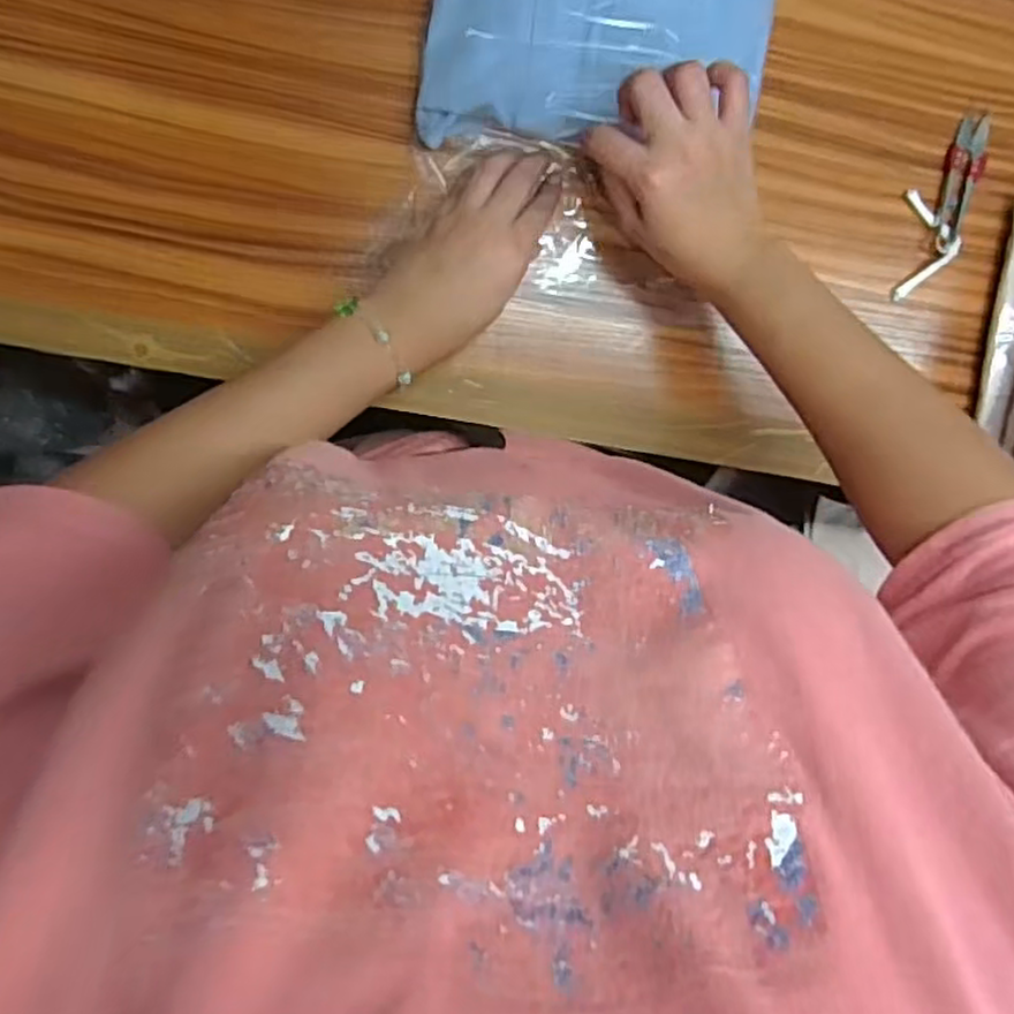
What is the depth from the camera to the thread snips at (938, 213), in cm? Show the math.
Opposite edges: (964, 116), (910, 295)
Real size parallel to the image plane ≈ 12.6 cm
Size in the image = √((964 − 910)² + (295 − 116)²) = 187 px
Focal length ≈ 800 px
Distance from the camera = focal length × real size / size in the image = 800 × 12.6 / 187 = 53.9 cm
